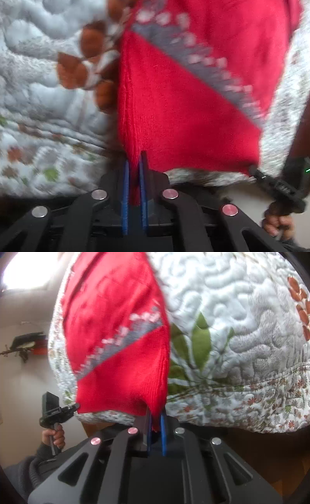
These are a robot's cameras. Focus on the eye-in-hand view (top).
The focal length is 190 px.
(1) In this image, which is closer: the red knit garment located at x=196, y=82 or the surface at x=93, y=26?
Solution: the surface at x=93, y=26
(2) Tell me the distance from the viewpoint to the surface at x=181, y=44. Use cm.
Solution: 17.4 centimeters
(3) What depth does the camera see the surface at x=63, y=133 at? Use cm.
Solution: 13.8 centimeters
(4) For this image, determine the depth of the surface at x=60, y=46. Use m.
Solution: 0.109 meters
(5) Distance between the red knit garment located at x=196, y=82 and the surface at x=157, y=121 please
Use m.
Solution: 0.065 meters
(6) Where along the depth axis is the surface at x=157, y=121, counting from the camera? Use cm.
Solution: 19.0 centimeters
